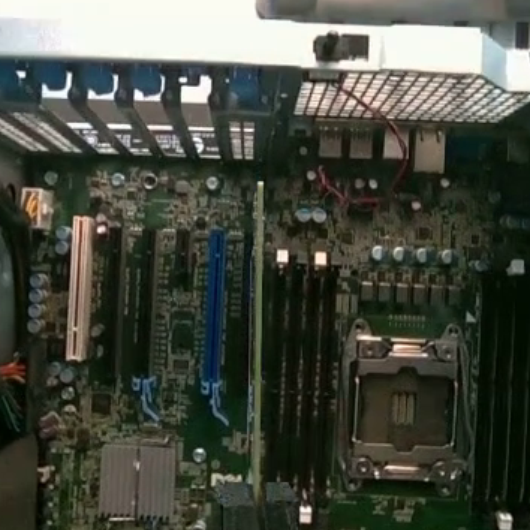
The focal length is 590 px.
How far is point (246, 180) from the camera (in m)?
0.361
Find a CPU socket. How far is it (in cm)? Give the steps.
Pixel: (400, 387)
Edge pixels: (401, 337), (401, 479)
Size in the image = 479 - 337 = 142 px
Actual size ~ 8.5 cm
Depth = focal length * actual size / size in the image = 590 * 8.5 / 142 = 35.3 cm
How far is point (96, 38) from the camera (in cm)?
21.3
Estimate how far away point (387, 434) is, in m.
0.351
